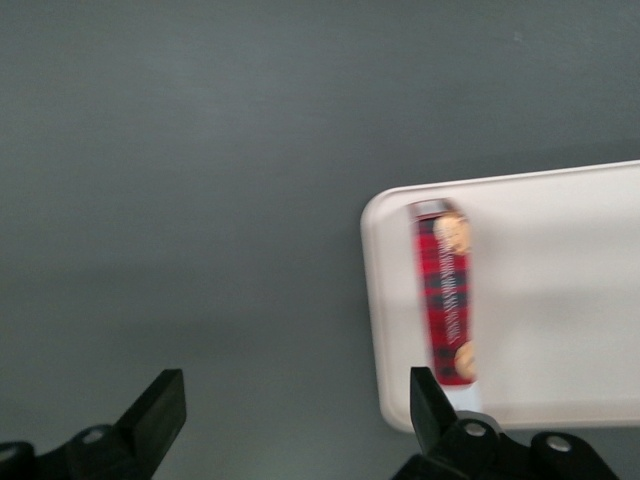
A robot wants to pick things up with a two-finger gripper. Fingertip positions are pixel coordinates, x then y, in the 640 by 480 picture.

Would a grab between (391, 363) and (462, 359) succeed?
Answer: No

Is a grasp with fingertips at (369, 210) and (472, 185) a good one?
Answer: No

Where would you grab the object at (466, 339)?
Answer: [[406, 298], [476, 292]]

